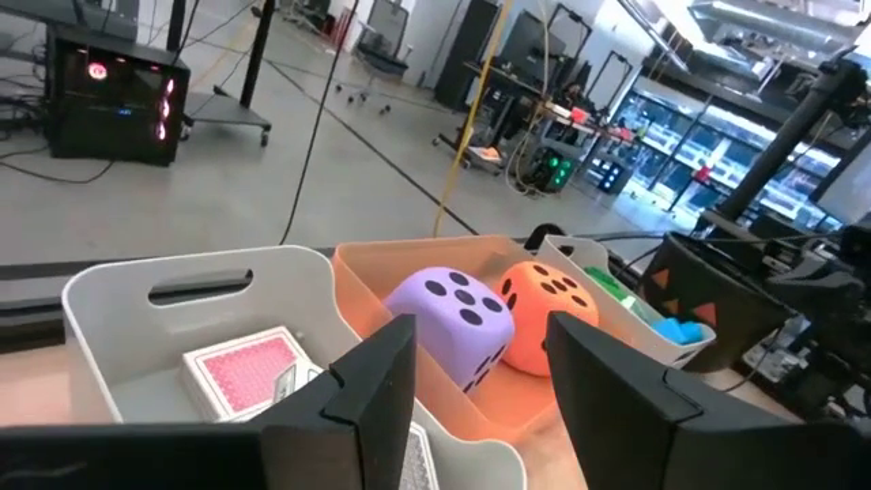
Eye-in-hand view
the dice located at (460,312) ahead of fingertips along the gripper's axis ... 0.170 m.
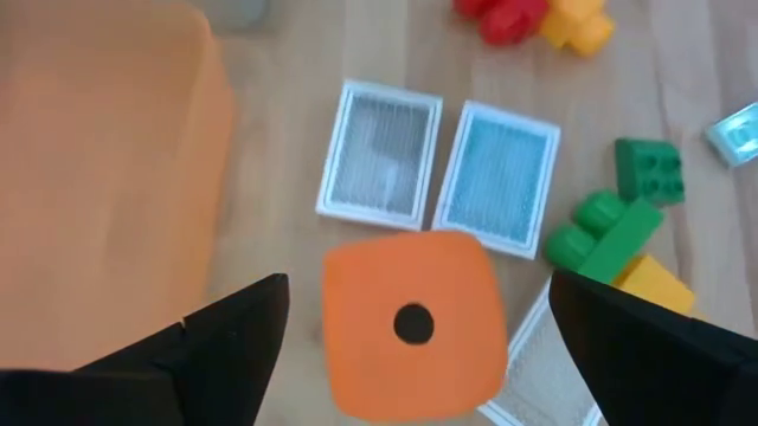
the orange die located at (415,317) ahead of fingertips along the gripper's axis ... 0.041 m.
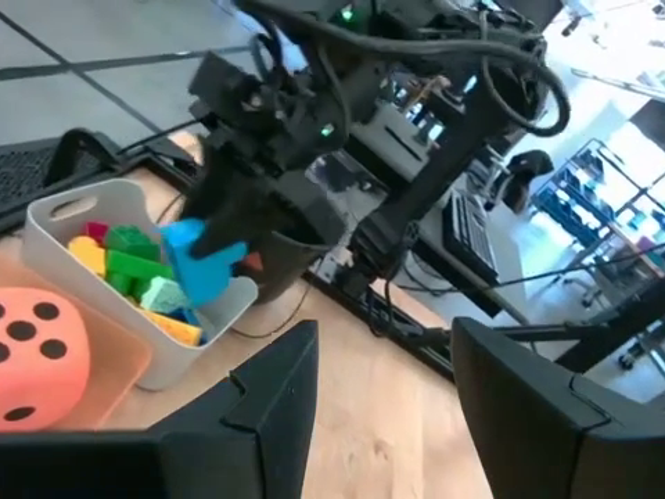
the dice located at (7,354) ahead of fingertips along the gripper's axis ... 0.143 m.
